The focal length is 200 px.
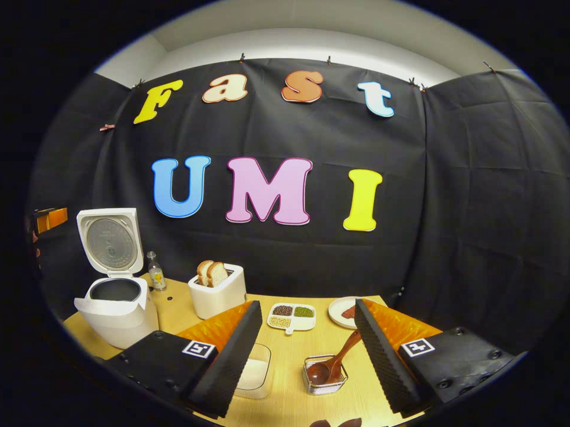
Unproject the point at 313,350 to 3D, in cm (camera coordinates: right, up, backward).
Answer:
(6.1, -41.4, -37.9)

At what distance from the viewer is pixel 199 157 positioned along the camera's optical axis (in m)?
0.771

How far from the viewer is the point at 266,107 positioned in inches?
29.45

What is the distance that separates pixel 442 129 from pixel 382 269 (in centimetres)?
90.6

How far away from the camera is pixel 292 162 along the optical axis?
30.24 inches

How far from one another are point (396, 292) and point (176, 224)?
1179 millimetres

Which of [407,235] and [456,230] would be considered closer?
[456,230]

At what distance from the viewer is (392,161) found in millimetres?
758

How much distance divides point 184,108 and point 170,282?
38.41 inches

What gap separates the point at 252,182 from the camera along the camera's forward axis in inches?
30.61

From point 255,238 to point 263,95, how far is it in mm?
757

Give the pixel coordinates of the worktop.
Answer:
[289,409]

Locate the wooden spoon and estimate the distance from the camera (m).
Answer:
(333, 360), 0.260 m

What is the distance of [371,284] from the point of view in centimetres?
80.0

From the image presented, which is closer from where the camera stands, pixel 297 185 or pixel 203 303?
pixel 203 303

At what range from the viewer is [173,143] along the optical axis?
0.756m

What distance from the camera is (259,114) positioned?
75.2 cm

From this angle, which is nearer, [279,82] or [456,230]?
[456,230]

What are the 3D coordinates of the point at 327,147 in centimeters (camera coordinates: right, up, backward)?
(17.6, 32.4, -76.0)
